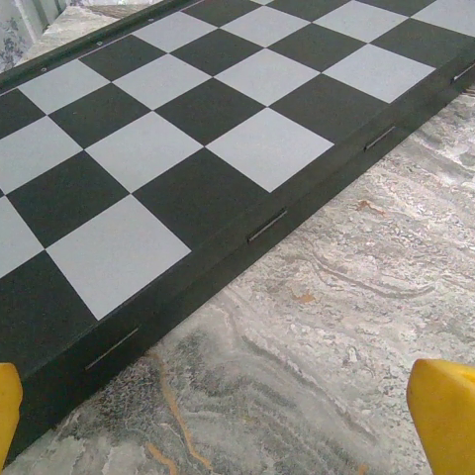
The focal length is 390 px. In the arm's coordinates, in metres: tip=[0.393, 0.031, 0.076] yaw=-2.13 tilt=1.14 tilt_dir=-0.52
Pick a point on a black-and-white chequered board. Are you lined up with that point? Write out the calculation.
Black-and-white chequered board: at (44, 203)
Where the gripper would land, going straight down: (223, 440)
Gap right in the image ≈ -0.071 m
Gap up in the image ≈ 0.082 m
Image right, in the arm's axes = (cos(yaw), sin(yaw)) = (cos(-2.13), sin(-2.13)) = (-0.531, -0.848)
Image up, in the arm's axes = (-sin(yaw), cos(yaw)) = (0.848, -0.531)
Move = gap right × image right + gap up × image up = -0.071 × (-0.531, -0.848) + 0.082 × (0.848, -0.531) = (0.107, 0.017) m
Target = tip + move = (0.393, 0.031) + (0.107, 0.017) = (0.500, 0.048) m
Length of the move = √(0.107² + 0.017²) = 0.108 m
Lined up (within 0.02 m)? 0.108 ≥ 0.02, so no
